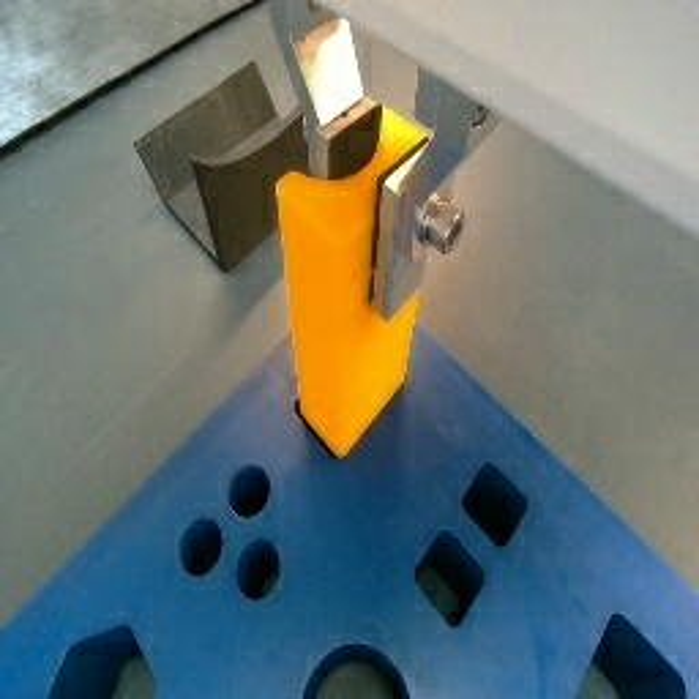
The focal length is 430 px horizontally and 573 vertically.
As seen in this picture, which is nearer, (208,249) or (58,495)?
(58,495)

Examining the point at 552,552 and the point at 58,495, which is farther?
the point at 58,495

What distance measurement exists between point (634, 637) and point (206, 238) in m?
0.309

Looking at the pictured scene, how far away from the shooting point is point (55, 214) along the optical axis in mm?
347

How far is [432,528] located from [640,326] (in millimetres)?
207

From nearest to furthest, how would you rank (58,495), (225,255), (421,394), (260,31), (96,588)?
(96,588), (421,394), (58,495), (225,255), (260,31)

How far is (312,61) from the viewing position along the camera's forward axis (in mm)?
118

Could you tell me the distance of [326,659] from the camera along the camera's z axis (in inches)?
6.63

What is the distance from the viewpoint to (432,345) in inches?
8.88

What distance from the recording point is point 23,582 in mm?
226

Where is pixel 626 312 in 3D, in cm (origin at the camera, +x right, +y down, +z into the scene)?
(19.8, -2.1, 29.4)

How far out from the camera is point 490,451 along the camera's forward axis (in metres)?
0.199

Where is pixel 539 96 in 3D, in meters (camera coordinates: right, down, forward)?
(0.030, -0.030, 0.065)

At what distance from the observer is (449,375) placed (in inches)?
8.56

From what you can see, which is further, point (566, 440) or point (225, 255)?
point (225, 255)

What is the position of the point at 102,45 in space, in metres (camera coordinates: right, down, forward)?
(-0.230, -0.223, 0.408)

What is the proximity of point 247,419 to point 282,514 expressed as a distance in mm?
41

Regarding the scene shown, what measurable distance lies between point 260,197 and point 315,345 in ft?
0.578

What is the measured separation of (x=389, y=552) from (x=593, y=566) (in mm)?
85

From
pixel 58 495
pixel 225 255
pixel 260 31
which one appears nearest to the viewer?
pixel 58 495

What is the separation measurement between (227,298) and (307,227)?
0.636 feet

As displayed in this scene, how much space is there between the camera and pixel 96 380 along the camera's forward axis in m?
0.279

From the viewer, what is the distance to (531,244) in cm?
32.3
